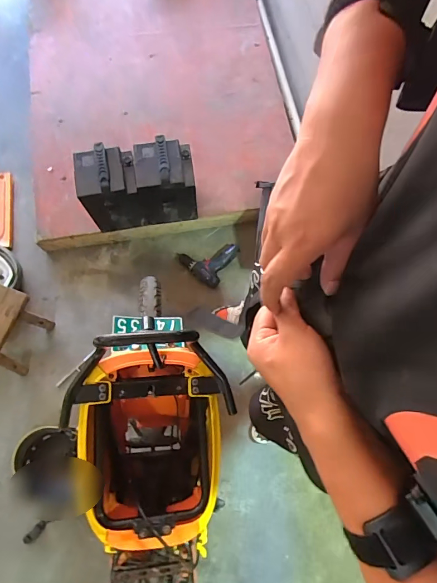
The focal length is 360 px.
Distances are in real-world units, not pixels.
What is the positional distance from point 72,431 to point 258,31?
5.992ft

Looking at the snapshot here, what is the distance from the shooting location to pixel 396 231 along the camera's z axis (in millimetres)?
225

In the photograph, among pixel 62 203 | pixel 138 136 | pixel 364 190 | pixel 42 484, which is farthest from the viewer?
pixel 138 136

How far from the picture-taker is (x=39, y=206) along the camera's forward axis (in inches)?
52.52

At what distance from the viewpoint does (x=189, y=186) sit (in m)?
1.141

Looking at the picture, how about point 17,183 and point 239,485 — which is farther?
point 17,183

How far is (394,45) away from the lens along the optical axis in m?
0.241

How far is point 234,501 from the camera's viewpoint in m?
1.195

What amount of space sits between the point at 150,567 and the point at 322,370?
96.7 cm

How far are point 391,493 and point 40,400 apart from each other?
4.256 ft

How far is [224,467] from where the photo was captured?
121.9 cm

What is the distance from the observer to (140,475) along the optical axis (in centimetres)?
98.2

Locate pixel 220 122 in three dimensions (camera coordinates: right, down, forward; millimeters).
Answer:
(8, -706, 1522)

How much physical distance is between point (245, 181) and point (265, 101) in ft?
1.437

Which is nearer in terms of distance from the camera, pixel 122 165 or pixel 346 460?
pixel 346 460

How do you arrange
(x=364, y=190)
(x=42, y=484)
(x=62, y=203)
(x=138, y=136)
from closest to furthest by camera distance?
(x=364, y=190)
(x=42, y=484)
(x=62, y=203)
(x=138, y=136)

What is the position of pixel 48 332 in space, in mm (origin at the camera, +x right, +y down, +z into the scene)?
(-629, 151, 1347)

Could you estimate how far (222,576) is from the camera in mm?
1135

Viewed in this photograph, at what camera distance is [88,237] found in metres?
1.392

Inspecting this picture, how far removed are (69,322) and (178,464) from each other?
0.669m

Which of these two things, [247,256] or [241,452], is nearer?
[241,452]

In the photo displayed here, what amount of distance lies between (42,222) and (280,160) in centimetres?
93.8

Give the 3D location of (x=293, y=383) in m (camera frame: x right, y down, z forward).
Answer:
(0.060, 0.074, 0.294)
